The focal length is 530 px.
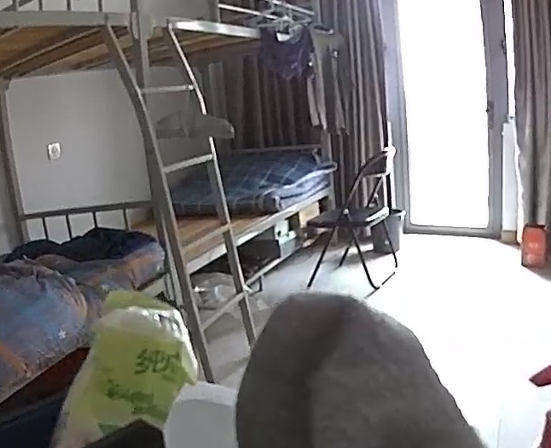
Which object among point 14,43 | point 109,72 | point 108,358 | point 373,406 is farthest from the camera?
point 109,72

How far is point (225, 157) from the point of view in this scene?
3.982 meters

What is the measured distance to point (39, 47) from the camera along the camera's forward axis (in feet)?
6.250

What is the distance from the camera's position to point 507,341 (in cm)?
213.0

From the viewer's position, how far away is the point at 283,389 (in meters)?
0.119

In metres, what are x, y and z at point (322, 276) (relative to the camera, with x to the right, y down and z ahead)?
(0.284, 0.318, 3.133)

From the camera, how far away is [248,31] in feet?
8.853

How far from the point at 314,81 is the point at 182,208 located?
119.8cm

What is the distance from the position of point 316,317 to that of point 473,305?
104.66 inches

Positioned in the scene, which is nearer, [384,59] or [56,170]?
[56,170]

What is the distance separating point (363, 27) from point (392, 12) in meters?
0.292

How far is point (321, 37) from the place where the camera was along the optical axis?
334.5cm

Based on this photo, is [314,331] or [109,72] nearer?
[314,331]

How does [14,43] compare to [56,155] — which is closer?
[14,43]

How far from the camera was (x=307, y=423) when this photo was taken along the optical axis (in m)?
0.115

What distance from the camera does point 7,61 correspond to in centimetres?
200.3

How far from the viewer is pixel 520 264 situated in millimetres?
3078

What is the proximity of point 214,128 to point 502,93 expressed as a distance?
2338mm

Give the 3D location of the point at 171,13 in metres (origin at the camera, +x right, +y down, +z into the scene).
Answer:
(-0.782, -1.596, 3.633)

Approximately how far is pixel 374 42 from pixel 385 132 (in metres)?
0.672

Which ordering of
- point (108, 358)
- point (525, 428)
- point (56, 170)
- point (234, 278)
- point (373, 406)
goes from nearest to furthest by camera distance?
1. point (373, 406)
2. point (108, 358)
3. point (525, 428)
4. point (234, 278)
5. point (56, 170)

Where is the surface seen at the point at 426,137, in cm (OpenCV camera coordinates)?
(108.2, -66.9, 374.3)

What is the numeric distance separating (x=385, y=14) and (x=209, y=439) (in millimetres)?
3823
